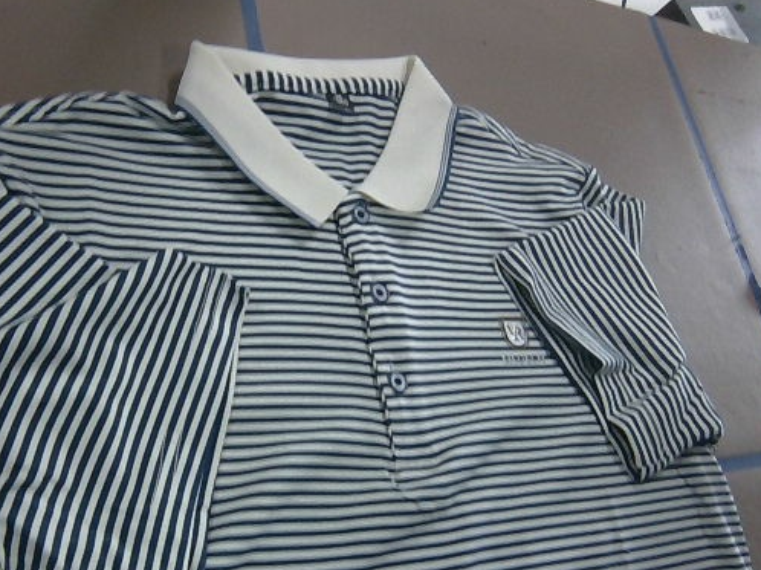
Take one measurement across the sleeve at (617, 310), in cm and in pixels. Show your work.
Real size ~ 16.6 cm
Edge pixels: (559, 223), (707, 444)
Apparent size = sqrt((707 - 559)**2 + (444 - 223)**2) = 266 px
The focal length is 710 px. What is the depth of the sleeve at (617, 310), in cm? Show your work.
Depth = focal length * real size / apparent size = 710 * 16.6 / 266 = 44.3 cm
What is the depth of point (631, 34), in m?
0.603
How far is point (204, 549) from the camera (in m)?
0.298
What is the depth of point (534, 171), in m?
0.477
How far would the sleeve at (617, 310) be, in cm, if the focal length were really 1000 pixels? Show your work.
Depth = focal length * real size / apparent size = 1000 * 16.6 / 266 = 62.4 cm
